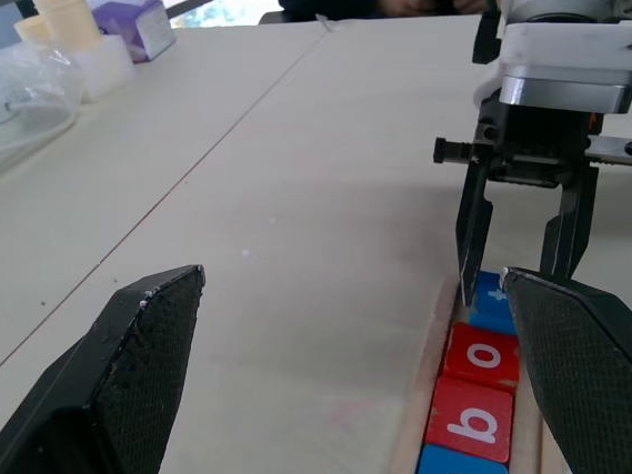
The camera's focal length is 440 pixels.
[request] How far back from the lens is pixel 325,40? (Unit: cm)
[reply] approximately 59.1 centimetres
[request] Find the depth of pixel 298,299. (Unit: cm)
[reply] approximately 24.3 centimetres
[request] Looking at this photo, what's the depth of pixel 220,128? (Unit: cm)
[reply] approximately 42.4 centimetres
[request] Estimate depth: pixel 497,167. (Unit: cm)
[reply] approximately 20.7 centimetres
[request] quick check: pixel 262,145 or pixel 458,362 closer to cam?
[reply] pixel 458,362
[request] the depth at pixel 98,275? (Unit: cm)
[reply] approximately 28.1 centimetres
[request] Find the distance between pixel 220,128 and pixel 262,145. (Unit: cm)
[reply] approximately 6.4 centimetres
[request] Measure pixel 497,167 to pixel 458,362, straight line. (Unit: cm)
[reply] approximately 9.4 centimetres
